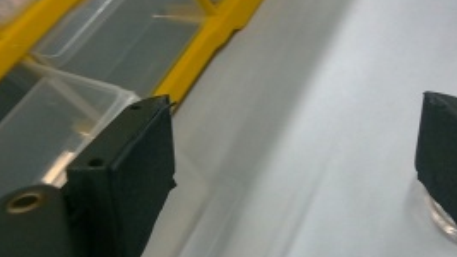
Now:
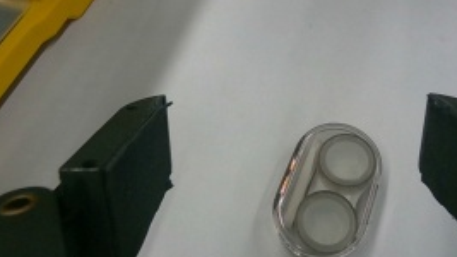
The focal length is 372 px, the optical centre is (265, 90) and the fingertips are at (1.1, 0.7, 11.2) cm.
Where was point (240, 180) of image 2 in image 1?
[390, 163]
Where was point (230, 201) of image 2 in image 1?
[379, 182]
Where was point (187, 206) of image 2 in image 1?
[337, 185]
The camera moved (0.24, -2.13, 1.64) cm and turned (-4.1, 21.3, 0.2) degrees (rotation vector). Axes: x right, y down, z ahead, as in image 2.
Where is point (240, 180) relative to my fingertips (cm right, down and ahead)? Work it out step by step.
Match in image 1: (390, 163)
Lens distortion: small
With the camera's turn undone = (390, 163) rotated by (4.1, -21.3, -0.2) degrees = (247, 132)
Shift in y = 132 - 180 = -48 px
Pixels from centre = 132 - 90 = 42 px
Depth = (focal length · move down - pixels from centre · move ahead) / shift = (372 · (-2.13) - 42 · 1.64) / (-48) = (-792.36 - 68.88) / (-48) = -861.24 / (-48) = 17.9 cm
Right of the camera = (x - centre x) · depth / focal length = (240 - 265) · 17.9 / 372 = -1.2 cm
Down from the camera = (y - centre y) · depth / focal length = (180 - 90) · 17.9 / 372 = 4.3 cm
From the fingertips = (right, down, depth) - fingertips = (-1.2, 4.3, 17.9) - (1.1, 0.7, 11.2) = (-2.3, 3.6, 6.7) cm
Would the fingertips close on that exact spot? no
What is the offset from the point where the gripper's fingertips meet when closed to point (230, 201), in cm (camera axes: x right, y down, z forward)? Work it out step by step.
Match in image 1: (379, 182)
Lens distortion: small
With the camera's turn undone = (379, 182) rotated by (4.1, -21.3, -0.2) degrees = (237, 151)
Shift in y = 151 - 201 = -50 px
Pixels from centre = 151 - 90 = 61 px
Depth = (focal length · move down - pixels from centre · move ahead) / shift = (372 · (-2.13) - 61 · 1.64) / (-50) = (-792.36 - 100.04) / (-50) = -892.4 / (-50) = 17.8 cm
Right of the camera = (x - centre x) · depth / focal length = (230 - 265) · 17.8 / 372 = -1.7 cm
Down from the camera = (y - centre y) · depth / focal length = (201 - 90) · 17.8 / 372 = 5.3 cm
From the fingertips = (right, down, depth) - fingertips = (-1.7, 5.3, 17.8) - (1.1, 0.7, 11.2) = (-2.8, 4.6, 6.6) cm
Would the fingertips close on that exact spot? no
